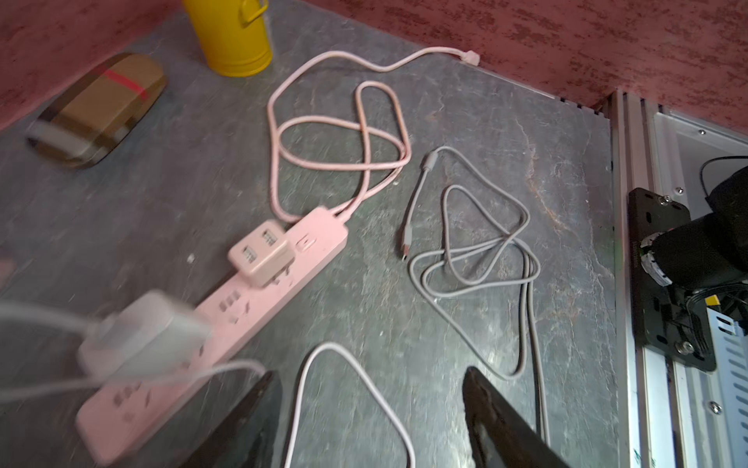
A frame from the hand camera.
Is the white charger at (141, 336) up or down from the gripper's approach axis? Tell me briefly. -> It's down.
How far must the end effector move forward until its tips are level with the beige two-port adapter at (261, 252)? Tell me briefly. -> The beige two-port adapter at (261, 252) is 0.106 meters ahead.
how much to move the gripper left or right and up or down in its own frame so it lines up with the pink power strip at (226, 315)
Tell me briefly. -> Move 0.118 meters to the left and 0.067 meters down.
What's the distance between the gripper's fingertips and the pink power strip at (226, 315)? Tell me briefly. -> Close to 0.169 meters.
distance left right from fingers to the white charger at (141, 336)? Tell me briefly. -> Just about 0.134 meters to the left.
